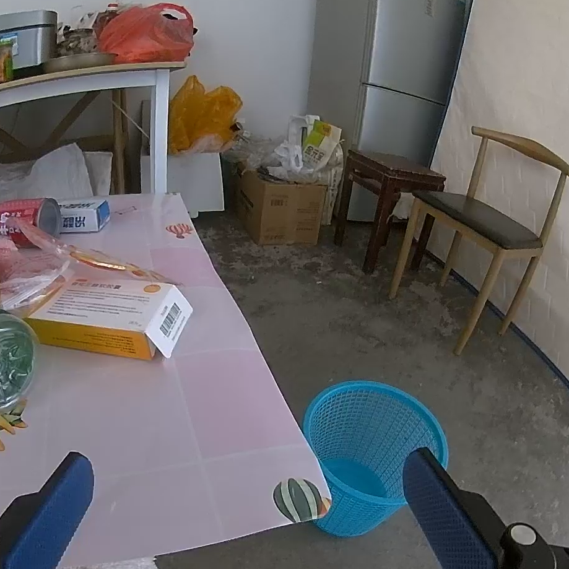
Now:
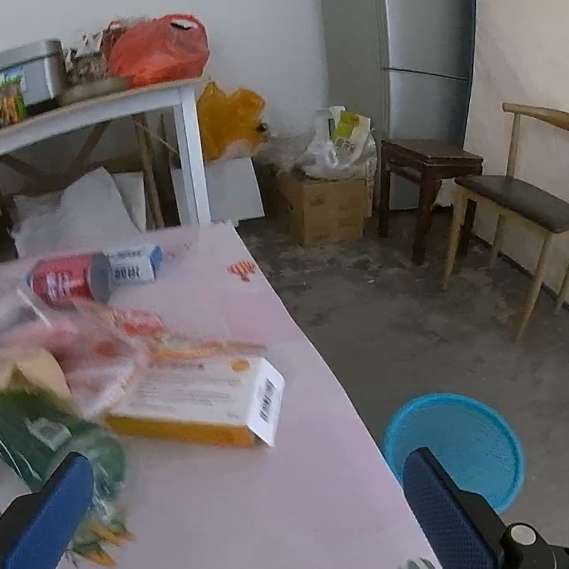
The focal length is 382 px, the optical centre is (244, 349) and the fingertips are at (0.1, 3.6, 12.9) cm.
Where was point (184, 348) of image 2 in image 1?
[103, 263]
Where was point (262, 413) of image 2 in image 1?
[163, 327]
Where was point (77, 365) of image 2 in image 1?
[9, 277]
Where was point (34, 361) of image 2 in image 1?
out of view
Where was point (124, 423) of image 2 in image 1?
[40, 326]
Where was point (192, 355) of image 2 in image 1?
[112, 278]
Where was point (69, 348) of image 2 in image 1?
[6, 264]
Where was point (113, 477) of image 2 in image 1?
[19, 364]
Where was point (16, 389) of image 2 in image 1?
out of view
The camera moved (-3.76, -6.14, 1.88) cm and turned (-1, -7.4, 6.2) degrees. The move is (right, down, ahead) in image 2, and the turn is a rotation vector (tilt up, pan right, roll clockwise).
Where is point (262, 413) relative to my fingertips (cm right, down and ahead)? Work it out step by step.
Match in image 1: (163, 327)
Lens distortion: small
Without the rotation = (163, 327) rotated by (1, 7.4, -6.2) degrees = (211, 327)
Shift in y = 327 - 413 = -86 px
Pixels from centre = 327 - 349 = -22 px
Depth = (focal length × move down - pixels from centre × move ahead) / shift = (382 × (-6.14) - (-22) × 1.88) / (-86) = (-2345.48 - (-41.36)) / (-86) = -2304.12 / (-86) = 26.8 cm
Right of the camera = (x - centre x) × depth / focal length = (262 - 244) × 26.8 / 382 = 1.3 cm
Down from the camera = (y - centre y) × depth / focal length = (413 - 349) × 26.8 / 382 = 4.5 cm
From the fingertips = (right, down, depth) - fingertips = (1.3, 4.5, 26.8) - (0.1, 3.6, 12.9) = (1.2, 0.9, 13.9) cm
Is that point where the fingertips would close? no
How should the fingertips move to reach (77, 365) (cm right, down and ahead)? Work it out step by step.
Match in image 1: (9, 277)
Lens distortion: too large to triangulate
Estimated depth ≈ 28.7 cm
Right of the camera ≈ -13.4 cm
Down from the camera ≈ 1.3 cm
From the fingertips = (right, down, depth) - fingertips = (-13.4, 1.3, 28.7) - (0.1, 3.6, 12.9) = (-13.5, -2.3, 15.8) cm
Is that point where the fingertips would close? no
